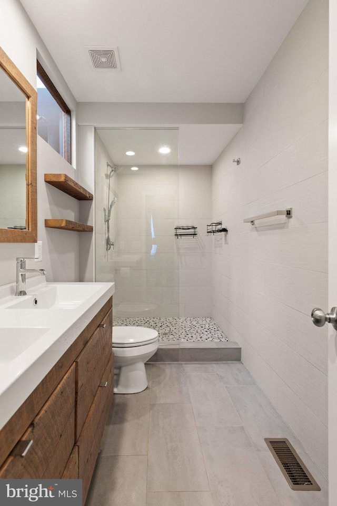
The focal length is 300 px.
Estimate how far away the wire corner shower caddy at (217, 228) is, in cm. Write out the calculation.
Endpoints: (206, 232), (227, 229)
True size ~ 29.1 cm
Size in pixels = sqrt((227 - 206)**2 + (232 - 229)**2) = 21 px
Distance from the camera = focal length * true size / size in pixels = 300 * 29.1 / 21 = 415.7 cm
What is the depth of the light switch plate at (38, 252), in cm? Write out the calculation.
Endpoints: (38, 241), (37, 261)
True size ~ 13.7 cm
Size in pixels = sqrt((38 - 37)**2 + (261 - 241)**2) = 20 px
Distance from the camera = focal length * true size / size in pixels = 300 * 13.7 / 20 = 205.5 cm
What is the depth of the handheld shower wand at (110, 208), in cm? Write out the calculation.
Endpoints: (114, 197), (105, 222)
True size ~ 26.5 cm
Size in pixels = sqrt((114 - 105)**2 + (222 - 197)**2) = 27 px
Distance from the camera = focal length * true size / size in pixels = 300 * 26.5 / 27 = 294.4 cm
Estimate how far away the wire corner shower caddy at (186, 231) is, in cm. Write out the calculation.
Endpoints: (174, 232), (197, 231)
True size ~ 34.7 cm
Size in pixels = sqrt((197 - 174)**2 + (232 - 231)**2) = 23 px
Distance from the camera = focal length * true size / size in pixels = 300 * 34.7 / 23 = 452.6 cm
